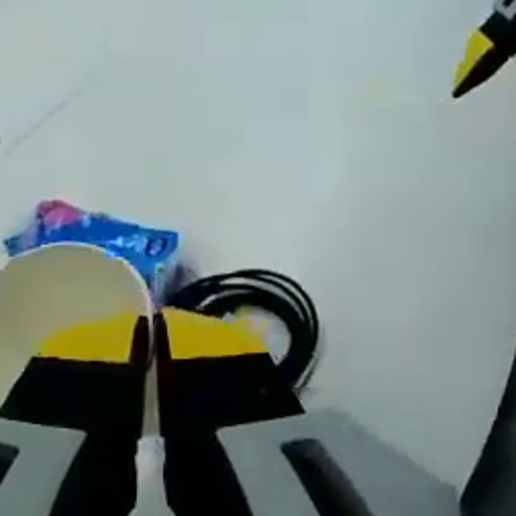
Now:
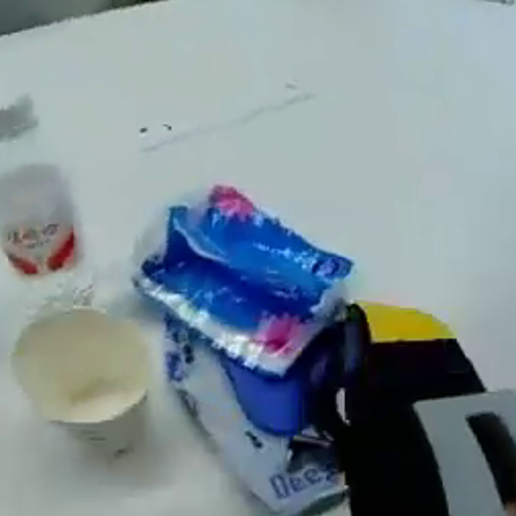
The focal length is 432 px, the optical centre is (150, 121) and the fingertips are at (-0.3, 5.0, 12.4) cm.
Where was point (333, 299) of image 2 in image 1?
[164, 283]
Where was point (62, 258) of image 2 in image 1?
out of view
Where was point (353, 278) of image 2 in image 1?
[181, 252]
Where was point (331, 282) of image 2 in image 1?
[161, 263]
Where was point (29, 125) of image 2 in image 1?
out of view
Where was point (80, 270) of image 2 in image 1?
out of view
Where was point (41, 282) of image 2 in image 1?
out of view
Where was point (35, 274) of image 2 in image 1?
out of view
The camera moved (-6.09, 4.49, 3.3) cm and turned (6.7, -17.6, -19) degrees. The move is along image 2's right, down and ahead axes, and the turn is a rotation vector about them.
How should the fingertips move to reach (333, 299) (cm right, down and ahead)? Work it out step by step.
Match in image 1: (164, 283)
Lens distortion: too large to triangulate
Estimated depth: about 24.1 cm
Right of the camera: about 11.7 cm
Down from the camera: about 11.3 cm
From the fingertips = (right, down, depth) - fingertips = (11.7, 11.3, 24.1) - (-0.3, 5.0, 12.4) = (12.0, 6.3, 11.7) cm
Between the fingers? no
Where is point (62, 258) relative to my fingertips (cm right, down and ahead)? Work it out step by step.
Match in image 1: out of view, so can't triangulate
Estimated depth: about 25.8 cm
Right of the camera: about -5.6 cm
Down from the camera: about 8.6 cm
From the fingertips = (right, down, depth) - fingertips = (-5.6, 8.6, 25.8) - (-0.3, 5.0, 12.4) = (-5.3, 3.6, 13.4) cm
Between the fingers? no
